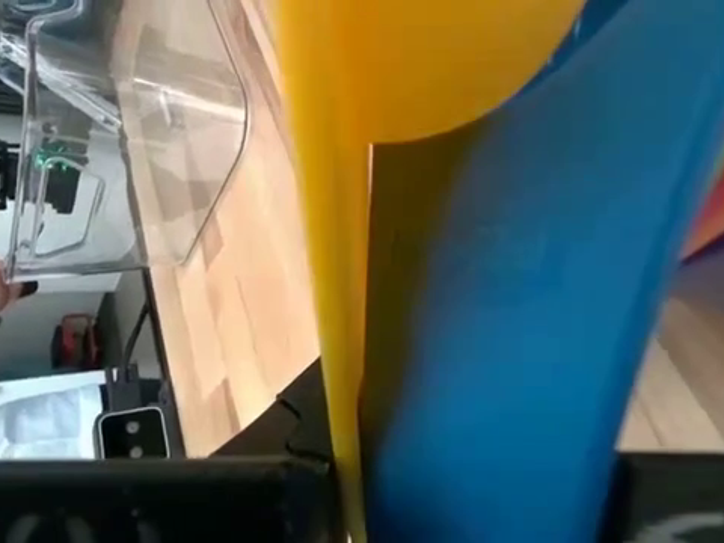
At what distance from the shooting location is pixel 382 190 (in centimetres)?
6.9

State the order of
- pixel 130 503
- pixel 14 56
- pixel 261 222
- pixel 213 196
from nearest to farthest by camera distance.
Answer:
pixel 130 503
pixel 261 222
pixel 213 196
pixel 14 56

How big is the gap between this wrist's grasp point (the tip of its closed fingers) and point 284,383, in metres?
0.145

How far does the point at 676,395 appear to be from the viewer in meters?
0.114

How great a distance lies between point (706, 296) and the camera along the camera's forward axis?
0.359 feet

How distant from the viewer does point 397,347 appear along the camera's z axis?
67mm

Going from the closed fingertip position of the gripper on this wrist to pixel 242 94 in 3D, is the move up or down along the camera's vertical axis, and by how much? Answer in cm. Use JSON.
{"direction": "up", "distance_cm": 12.1}

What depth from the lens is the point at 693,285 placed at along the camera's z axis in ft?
0.365

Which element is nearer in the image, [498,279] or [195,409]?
[498,279]

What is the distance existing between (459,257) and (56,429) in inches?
24.37

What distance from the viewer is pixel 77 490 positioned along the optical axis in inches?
1.33

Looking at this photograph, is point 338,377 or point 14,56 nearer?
point 338,377

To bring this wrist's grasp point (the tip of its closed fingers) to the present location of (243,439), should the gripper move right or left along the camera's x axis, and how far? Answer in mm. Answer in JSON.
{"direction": "left", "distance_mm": 20}

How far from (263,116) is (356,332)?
218 millimetres

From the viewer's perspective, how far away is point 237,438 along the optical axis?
6.2 cm

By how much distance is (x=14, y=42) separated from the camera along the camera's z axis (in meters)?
0.474

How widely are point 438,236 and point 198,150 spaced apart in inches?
11.78

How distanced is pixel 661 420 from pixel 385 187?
0.306 feet

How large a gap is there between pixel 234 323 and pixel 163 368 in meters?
0.138

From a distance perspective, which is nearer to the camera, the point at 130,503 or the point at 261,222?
the point at 130,503

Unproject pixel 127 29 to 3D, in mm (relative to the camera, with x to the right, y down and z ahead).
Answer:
(-230, -238, 467)

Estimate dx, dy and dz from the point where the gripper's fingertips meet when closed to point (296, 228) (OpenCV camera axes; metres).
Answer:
(-0.037, -0.040, 0.126)

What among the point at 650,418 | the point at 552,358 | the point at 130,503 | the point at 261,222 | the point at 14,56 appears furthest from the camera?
the point at 14,56

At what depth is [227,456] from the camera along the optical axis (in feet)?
0.188

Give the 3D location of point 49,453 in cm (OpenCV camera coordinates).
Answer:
(-34.5, 20.0, 51.7)

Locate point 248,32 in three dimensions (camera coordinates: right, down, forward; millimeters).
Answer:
(-65, -136, 275)

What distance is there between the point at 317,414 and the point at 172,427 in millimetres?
325
